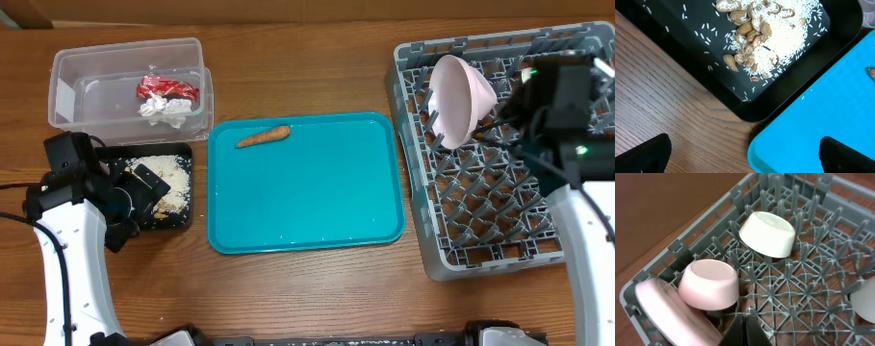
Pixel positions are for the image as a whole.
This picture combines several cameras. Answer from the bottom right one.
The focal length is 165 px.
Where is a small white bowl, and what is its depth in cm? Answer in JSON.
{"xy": [767, 233], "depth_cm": 29.9}
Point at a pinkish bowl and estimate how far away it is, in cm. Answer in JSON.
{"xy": [708, 284], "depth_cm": 27.3}
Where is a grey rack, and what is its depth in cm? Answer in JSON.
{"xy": [675, 249], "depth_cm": 36.1}
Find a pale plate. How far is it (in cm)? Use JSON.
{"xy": [671, 319], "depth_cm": 19.2}
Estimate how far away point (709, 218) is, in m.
0.40
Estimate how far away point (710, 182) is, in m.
0.47
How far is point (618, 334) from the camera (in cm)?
40.1
